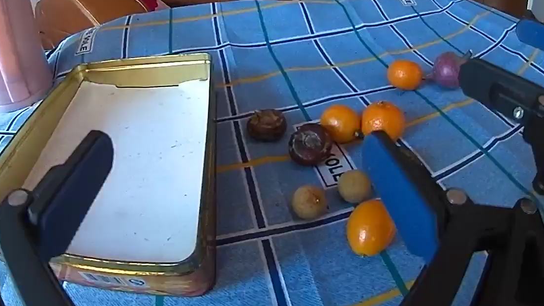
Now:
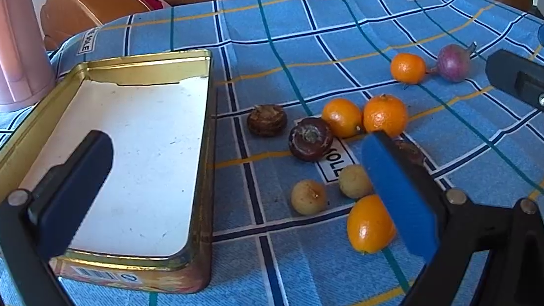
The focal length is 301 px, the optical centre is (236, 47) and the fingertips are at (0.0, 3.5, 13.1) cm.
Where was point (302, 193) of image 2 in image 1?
[303, 198]
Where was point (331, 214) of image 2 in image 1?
[330, 218]
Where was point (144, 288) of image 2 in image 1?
[150, 291]
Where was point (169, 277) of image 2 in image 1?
[176, 281]
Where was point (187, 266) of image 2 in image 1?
[195, 271]
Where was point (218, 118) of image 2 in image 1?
[218, 122]
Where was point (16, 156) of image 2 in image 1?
[17, 158]
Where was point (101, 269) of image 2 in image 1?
[108, 274]
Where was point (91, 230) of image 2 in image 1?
[96, 234]
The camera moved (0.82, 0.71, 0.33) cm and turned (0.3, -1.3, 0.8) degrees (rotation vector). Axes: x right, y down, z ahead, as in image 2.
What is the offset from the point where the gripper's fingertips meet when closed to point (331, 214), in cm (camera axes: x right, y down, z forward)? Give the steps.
In image 1: (330, 218)
Lens distortion: too large to triangulate
Estimated depth ≈ 18.7 cm
Right of the camera ≈ 6.9 cm
Down from the camera ≈ 12.2 cm
Offset = (right, down, depth) − fingertips = (6.9, 12.2, 18.7) − (0.0, 3.5, 13.1) = (6.9, 8.7, 5.6) cm
Between the fingers? no
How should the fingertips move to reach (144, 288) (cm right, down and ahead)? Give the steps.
In image 1: (150, 291)
Lens distortion: too large to triangulate
Estimated depth ≈ 13.6 cm
Right of the camera ≈ -5.7 cm
Down from the camera ≈ 15.0 cm
Offset = (right, down, depth) − fingertips = (-5.7, 15.0, 13.6) − (0.0, 3.5, 13.1) = (-5.7, 11.5, 0.5) cm
Between the fingers? no
